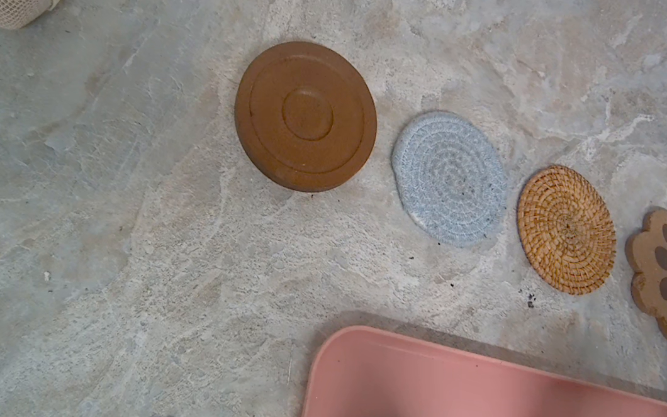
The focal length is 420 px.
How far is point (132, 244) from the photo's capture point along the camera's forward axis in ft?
0.86

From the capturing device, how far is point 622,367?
0.37m

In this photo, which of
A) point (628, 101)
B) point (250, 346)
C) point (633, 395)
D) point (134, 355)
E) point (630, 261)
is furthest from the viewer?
point (628, 101)

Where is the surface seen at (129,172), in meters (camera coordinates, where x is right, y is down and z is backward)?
(-0.132, -0.022, -0.270)

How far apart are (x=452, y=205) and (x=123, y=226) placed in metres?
0.24

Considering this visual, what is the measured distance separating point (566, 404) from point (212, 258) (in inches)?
11.24

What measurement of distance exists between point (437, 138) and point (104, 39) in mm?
257

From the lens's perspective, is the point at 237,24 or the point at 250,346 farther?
the point at 237,24

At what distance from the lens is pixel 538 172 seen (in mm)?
384

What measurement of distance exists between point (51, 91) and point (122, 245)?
10.4cm

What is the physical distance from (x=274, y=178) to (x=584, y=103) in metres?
0.33

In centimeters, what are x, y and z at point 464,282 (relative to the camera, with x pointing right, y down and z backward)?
(10.1, 5.4, -33.6)

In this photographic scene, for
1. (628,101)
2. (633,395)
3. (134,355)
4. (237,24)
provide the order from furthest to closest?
(628,101), (633,395), (237,24), (134,355)

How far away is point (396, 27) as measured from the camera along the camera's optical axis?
365 mm

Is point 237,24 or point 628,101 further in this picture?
point 628,101

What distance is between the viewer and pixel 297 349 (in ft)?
0.93

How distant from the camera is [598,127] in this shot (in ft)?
1.39

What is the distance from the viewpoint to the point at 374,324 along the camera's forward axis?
30.4 centimetres

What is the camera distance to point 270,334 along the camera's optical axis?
0.28 meters

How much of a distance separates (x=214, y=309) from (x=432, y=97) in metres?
0.24

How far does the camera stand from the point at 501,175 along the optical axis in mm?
362

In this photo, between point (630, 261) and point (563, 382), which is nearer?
point (563, 382)

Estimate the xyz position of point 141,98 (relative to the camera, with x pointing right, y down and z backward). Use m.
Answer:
(-0.130, -0.070, -0.281)
